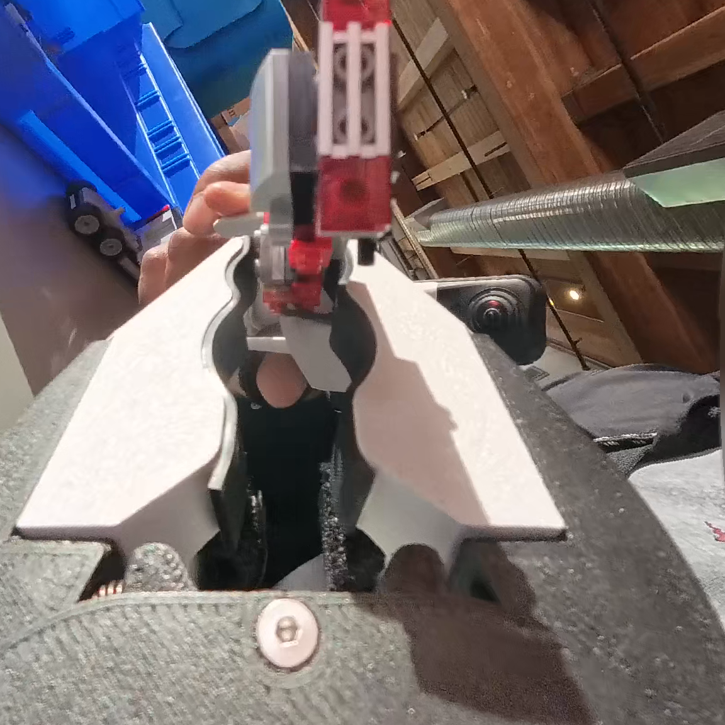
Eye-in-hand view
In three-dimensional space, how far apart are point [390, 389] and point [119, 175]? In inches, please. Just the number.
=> 12.6
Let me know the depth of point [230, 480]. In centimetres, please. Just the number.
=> 7.4
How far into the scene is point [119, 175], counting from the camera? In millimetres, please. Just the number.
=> 317
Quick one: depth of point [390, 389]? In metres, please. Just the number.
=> 0.087
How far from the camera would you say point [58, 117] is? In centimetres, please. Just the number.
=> 26.0
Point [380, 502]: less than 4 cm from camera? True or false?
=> false
